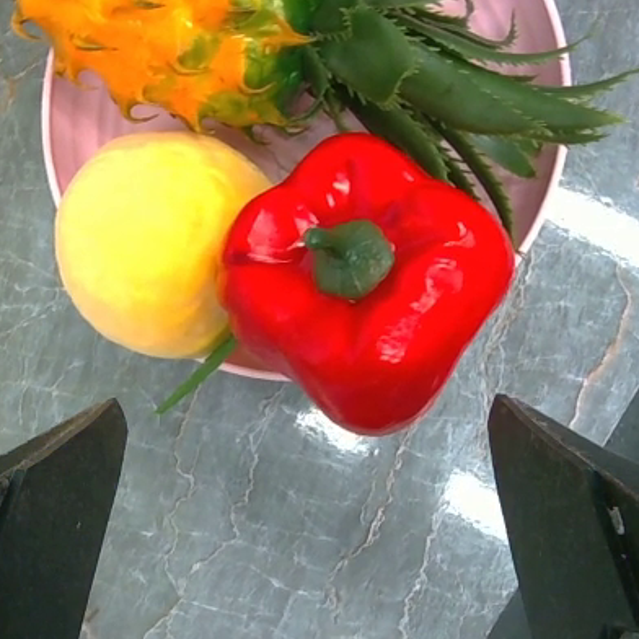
Q: What's the distance between the gripper's fingertips and the pineapple?
A: Approx. 11.2 cm
Q: What's the distance between the gripper's fingertips and the red pepper?
A: Approx. 3.8 cm
Q: What's the distance between the gripper's fingertips and the plate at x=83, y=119?
A: Approx. 18.3 cm
